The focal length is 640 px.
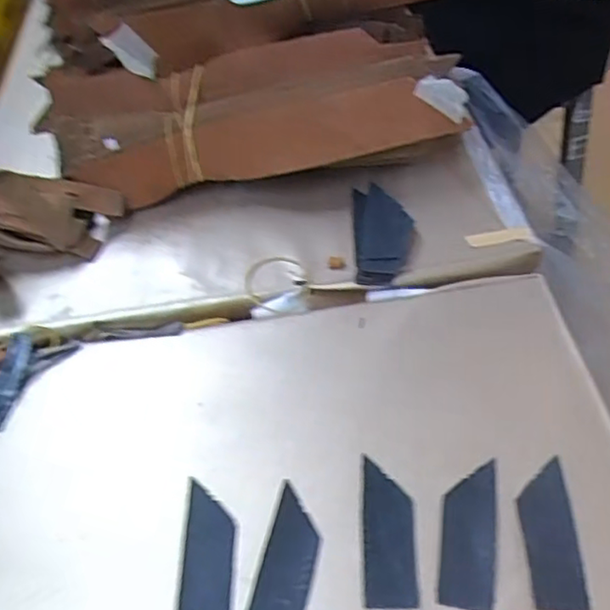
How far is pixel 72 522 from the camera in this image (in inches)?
11.58

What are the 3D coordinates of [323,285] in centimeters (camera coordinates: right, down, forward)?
(1.1, -1.1, 37.4)

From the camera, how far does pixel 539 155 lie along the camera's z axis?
0.596 m

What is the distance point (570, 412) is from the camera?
0.307 metres

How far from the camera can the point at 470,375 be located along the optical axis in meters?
0.327

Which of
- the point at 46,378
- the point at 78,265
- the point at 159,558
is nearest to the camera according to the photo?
the point at 159,558

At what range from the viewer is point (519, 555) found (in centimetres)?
26.6

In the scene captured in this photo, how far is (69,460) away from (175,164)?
0.634 feet

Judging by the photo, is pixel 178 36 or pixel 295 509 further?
pixel 178 36

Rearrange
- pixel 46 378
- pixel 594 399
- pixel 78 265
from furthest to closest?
pixel 78 265 > pixel 46 378 > pixel 594 399

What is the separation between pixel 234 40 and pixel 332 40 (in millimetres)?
64

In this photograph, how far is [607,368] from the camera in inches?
16.99

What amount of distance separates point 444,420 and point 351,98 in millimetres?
203

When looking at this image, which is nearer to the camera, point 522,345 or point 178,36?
point 522,345

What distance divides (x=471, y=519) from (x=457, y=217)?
0.628 ft

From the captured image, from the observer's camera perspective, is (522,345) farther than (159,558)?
Yes

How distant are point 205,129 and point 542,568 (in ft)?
0.999

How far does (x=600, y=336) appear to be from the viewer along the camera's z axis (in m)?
0.438

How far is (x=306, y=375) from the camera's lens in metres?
0.337

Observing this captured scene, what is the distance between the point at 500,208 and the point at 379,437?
0.179m

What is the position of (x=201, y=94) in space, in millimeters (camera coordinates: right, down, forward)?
(-66, -134, 412)

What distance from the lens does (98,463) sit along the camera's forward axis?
1.019ft

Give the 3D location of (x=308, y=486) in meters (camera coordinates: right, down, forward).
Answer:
(0.002, 0.083, 0.293)
